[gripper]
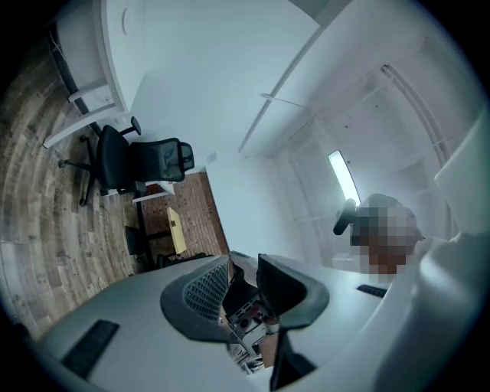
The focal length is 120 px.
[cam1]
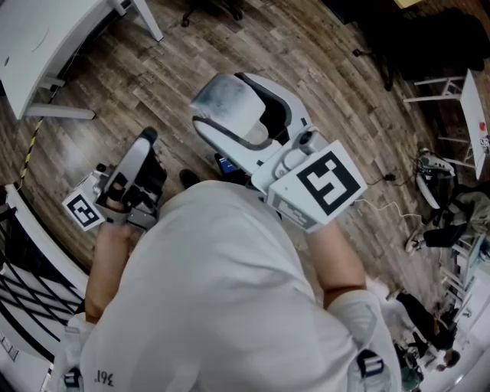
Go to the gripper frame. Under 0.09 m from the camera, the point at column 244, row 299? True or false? false
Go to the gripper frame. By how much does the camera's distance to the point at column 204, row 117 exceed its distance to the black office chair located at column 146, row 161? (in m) Around 0.33 m deeper.
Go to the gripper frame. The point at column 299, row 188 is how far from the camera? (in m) The point at column 299, row 188 sits about 2.58 m away.
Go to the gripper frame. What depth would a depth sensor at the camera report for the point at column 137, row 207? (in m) I'd estimate 1.75 m.
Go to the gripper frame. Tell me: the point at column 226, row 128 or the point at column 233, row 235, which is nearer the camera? The closer one is the point at column 226, row 128.
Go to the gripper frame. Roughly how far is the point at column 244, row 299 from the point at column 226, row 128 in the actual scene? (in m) They're about 2.10 m apart.
